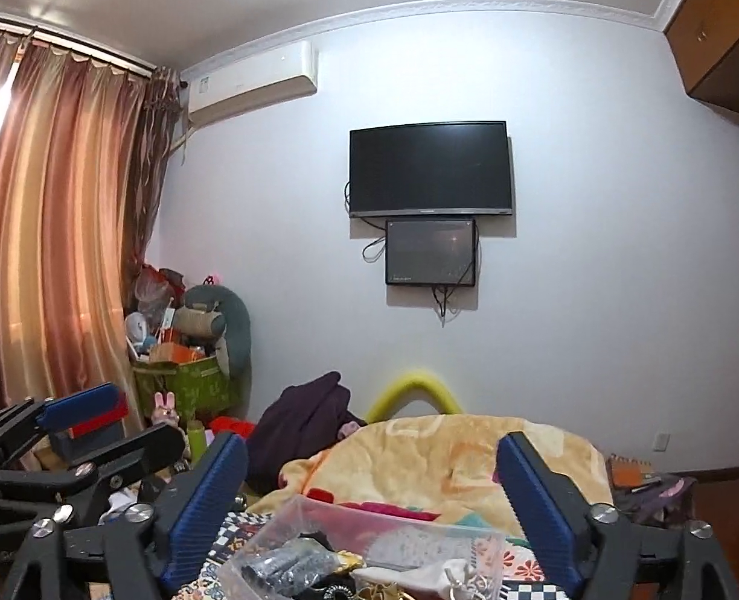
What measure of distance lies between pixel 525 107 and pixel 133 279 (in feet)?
7.570

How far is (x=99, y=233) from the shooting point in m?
1.589

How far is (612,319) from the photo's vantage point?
1.417m

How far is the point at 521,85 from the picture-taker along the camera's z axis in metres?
1.480

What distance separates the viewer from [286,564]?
0.264 meters

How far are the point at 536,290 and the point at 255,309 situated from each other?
4.639 feet

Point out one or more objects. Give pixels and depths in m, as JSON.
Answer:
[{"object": "dark television", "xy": [431, 168], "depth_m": 1.571}]

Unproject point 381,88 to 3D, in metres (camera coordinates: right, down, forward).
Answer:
(0.062, -1.087, 1.688)

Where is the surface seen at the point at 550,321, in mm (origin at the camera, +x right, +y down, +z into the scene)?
(799, 80, 1510)

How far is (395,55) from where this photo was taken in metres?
1.654

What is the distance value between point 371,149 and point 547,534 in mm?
1754

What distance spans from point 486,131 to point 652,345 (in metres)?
1.230

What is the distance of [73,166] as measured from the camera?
54.62 inches

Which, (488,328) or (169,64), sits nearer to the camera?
(488,328)

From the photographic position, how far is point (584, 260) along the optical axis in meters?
1.449

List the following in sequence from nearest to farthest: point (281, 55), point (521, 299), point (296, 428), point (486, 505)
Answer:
point (486, 505) → point (296, 428) → point (521, 299) → point (281, 55)

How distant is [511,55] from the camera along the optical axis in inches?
58.23

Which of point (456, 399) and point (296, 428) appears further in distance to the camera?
point (456, 399)
